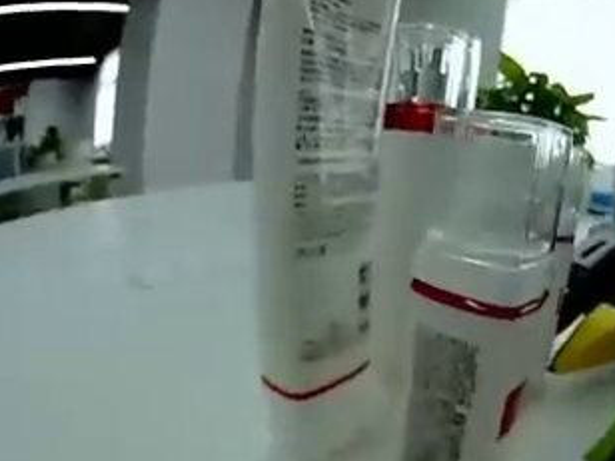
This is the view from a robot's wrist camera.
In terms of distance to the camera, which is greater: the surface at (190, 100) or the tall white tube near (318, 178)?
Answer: surface at (190, 100)
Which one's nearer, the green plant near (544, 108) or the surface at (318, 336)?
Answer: surface at (318, 336)
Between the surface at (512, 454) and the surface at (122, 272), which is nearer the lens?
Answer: surface at (512, 454)
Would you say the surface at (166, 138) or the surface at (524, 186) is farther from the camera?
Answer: surface at (166, 138)
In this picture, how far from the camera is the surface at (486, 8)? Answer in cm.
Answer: 224.7
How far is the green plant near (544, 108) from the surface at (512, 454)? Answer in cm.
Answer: 92.9
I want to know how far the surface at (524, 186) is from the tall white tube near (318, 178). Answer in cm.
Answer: 5.8
